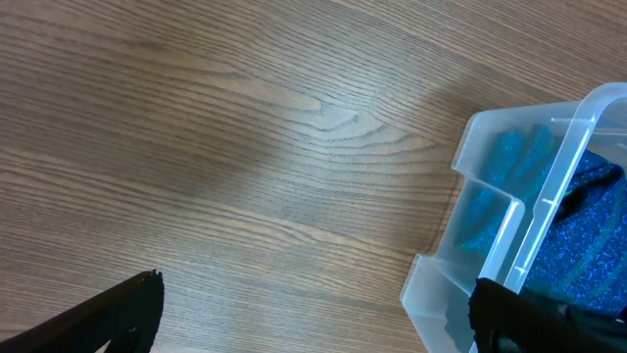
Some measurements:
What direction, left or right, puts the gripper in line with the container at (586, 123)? right
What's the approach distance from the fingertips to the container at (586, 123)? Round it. ~0.13 meters
